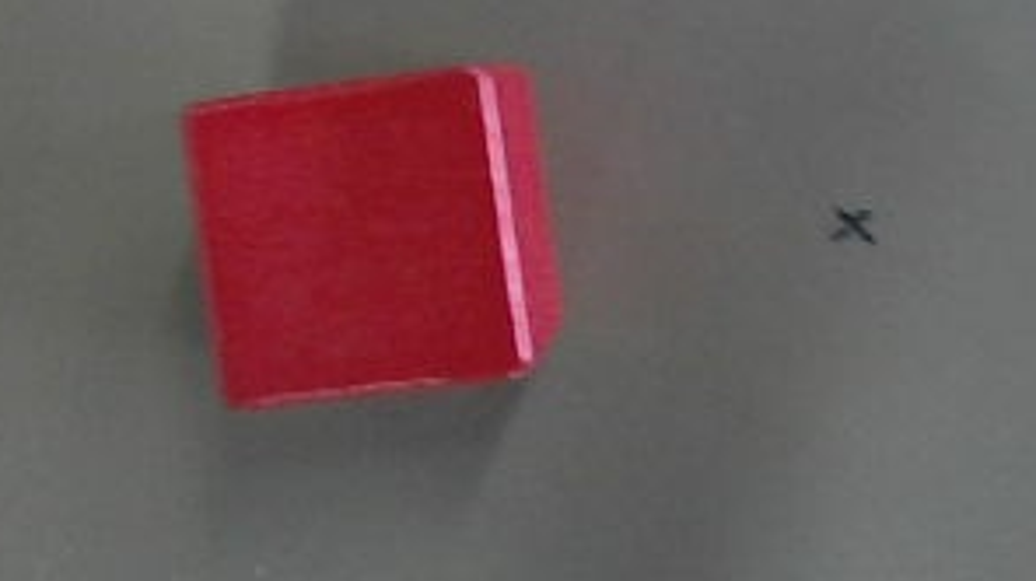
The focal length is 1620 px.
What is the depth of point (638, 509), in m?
0.300
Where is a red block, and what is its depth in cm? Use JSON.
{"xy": [376, 215], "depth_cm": 25.2}
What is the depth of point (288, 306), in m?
0.253
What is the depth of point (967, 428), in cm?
29.5
